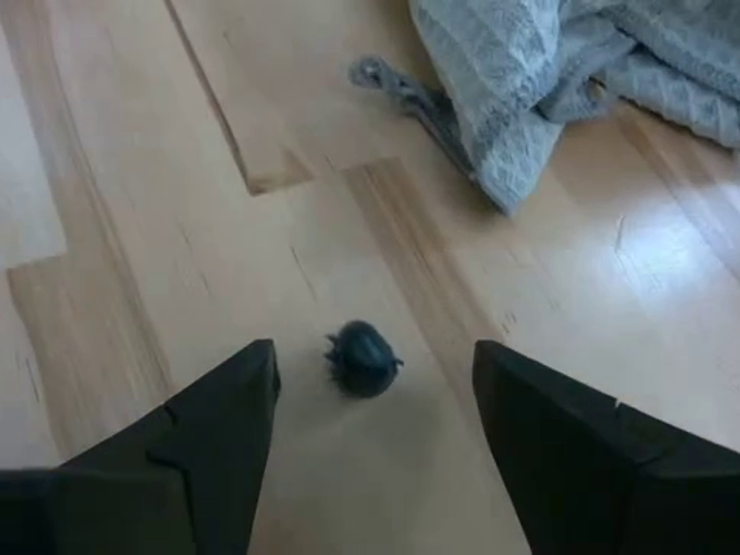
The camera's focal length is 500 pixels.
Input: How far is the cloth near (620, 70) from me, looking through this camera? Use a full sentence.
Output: The image puts the cloth near (620, 70) at a depth of 0.167 metres.
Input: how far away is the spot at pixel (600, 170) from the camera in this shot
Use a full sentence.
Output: The spot at pixel (600, 170) has a depth from the camera of 0.159 metres.
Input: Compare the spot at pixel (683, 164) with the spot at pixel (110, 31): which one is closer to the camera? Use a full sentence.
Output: Looking at the spot at pixel (683, 164) and the spot at pixel (110, 31), what sits nearer the lens is the spot at pixel (110, 31).
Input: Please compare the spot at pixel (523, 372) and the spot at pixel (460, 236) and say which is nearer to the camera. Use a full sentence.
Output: Looking at the spot at pixel (523, 372) and the spot at pixel (460, 236), what sits nearer the lens is the spot at pixel (523, 372).
